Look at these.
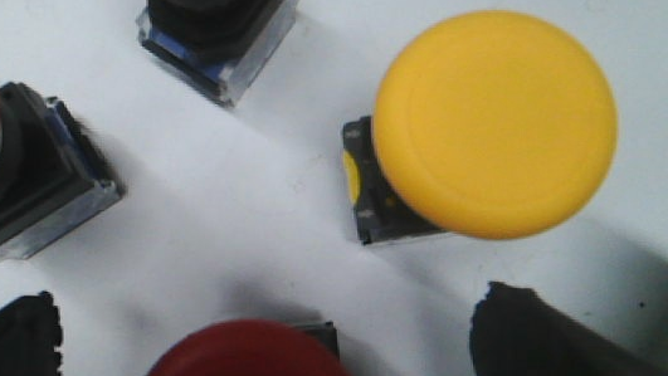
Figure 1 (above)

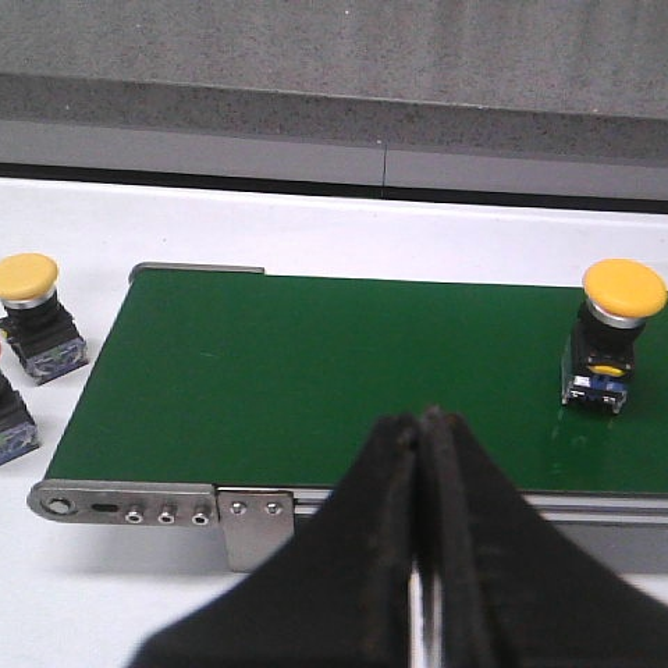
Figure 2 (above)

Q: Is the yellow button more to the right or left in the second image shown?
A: right
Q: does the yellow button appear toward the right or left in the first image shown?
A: right
